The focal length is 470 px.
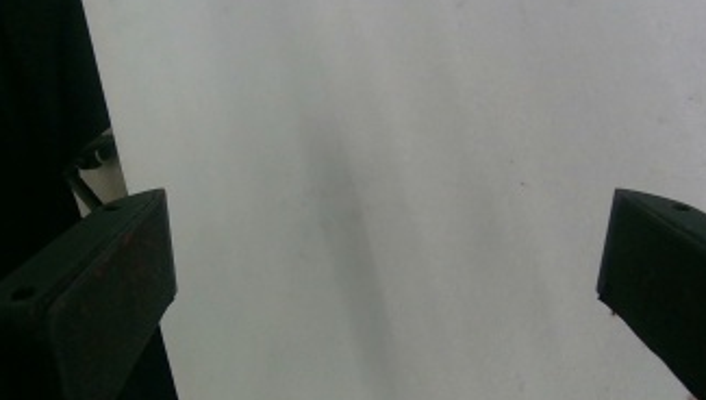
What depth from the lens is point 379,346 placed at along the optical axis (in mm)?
172

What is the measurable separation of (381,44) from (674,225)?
115mm

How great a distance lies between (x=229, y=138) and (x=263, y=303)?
63 mm

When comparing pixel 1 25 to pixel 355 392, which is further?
pixel 1 25

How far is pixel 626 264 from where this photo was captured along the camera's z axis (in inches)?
3.53

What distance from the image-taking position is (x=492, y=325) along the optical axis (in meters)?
0.167

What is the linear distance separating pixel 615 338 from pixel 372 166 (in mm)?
100

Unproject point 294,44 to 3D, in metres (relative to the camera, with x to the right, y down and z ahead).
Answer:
(-0.022, -0.057, 0.171)

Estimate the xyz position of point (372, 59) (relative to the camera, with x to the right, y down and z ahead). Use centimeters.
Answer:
(0.7, -5.0, 16.8)

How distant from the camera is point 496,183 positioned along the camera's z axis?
16.4 cm

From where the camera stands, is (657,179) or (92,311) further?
(657,179)

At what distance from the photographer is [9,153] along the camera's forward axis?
0.295m

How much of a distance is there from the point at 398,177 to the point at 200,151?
0.075m

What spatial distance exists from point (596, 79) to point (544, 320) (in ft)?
0.274

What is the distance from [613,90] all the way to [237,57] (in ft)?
0.435

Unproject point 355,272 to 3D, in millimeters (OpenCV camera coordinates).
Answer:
(1, 26, 172)

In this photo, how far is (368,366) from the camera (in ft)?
0.567

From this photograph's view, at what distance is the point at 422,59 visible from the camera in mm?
165

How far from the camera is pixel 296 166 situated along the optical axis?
17.3cm

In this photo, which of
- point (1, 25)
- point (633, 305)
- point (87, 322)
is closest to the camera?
point (87, 322)

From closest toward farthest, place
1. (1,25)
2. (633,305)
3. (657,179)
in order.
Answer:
(633,305), (657,179), (1,25)

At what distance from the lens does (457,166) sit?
166 mm

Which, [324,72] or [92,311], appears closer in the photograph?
[92,311]
